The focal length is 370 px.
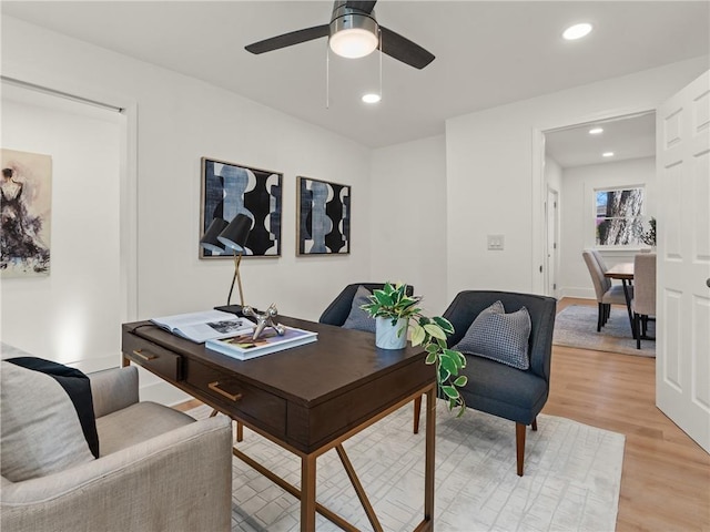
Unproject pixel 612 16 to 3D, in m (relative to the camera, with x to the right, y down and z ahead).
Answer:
(1.44, -1.39, 2.04)

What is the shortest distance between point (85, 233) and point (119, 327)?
94 cm

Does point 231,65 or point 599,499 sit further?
point 231,65

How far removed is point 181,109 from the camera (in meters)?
2.75

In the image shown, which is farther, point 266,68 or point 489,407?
point 266,68

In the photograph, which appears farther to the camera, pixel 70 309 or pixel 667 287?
pixel 70 309

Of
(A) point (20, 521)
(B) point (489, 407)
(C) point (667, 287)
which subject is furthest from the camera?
(C) point (667, 287)

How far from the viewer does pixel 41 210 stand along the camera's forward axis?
316 centimetres

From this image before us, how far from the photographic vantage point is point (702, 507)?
1.59 meters

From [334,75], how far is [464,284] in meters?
2.19

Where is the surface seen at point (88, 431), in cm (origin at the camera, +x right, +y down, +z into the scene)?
(-72, 45, 99)

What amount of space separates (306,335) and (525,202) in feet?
8.47

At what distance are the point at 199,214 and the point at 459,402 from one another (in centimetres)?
231

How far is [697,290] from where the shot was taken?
2129mm

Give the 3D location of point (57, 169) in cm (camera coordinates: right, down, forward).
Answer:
(-265, -86, 326)

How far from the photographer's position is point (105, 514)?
2.68 feet

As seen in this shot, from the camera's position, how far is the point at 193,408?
8.68ft

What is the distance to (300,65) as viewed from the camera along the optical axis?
263cm

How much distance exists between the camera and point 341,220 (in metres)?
4.25

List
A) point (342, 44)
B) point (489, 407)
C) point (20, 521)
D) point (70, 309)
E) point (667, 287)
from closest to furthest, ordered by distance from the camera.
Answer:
point (20, 521)
point (342, 44)
point (489, 407)
point (667, 287)
point (70, 309)

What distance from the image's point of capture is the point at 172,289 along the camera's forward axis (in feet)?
9.00

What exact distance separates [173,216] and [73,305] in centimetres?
158

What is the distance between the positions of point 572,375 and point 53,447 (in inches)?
141
